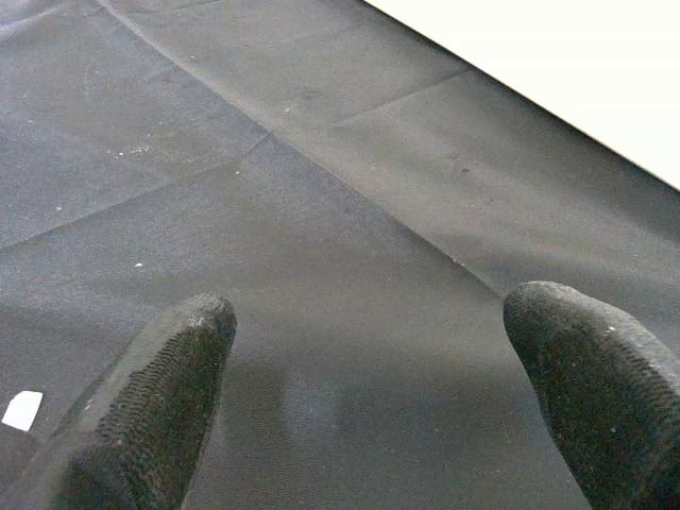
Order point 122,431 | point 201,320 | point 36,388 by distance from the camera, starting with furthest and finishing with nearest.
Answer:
point 36,388
point 201,320
point 122,431

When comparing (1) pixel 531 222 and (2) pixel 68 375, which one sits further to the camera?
(1) pixel 531 222

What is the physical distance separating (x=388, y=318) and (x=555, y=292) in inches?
2.56

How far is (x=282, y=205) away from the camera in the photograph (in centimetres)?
18.2

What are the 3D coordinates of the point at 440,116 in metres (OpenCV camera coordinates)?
(0.053, -0.075, 0.234)

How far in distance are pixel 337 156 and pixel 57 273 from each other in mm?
124

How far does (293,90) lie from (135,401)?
0.22 meters

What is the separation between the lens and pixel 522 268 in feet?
0.53

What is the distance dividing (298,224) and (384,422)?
0.279 ft

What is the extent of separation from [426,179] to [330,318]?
87 millimetres

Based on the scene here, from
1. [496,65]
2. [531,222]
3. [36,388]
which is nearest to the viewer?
[36,388]

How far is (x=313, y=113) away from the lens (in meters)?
0.23

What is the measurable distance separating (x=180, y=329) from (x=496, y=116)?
213mm

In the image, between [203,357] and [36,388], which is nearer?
[203,357]

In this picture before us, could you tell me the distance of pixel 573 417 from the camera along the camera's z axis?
7.7 cm

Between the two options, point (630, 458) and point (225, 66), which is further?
point (225, 66)

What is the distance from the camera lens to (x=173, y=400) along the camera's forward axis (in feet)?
0.23

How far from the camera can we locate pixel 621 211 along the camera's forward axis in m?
0.19

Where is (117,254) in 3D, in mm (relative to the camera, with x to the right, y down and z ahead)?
(-84, 0, 160)

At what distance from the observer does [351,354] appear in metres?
0.14

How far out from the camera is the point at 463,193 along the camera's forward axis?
0.624 feet

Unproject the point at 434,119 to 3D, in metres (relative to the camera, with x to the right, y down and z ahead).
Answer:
(0.049, -0.073, 0.232)

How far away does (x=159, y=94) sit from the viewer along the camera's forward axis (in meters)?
0.24
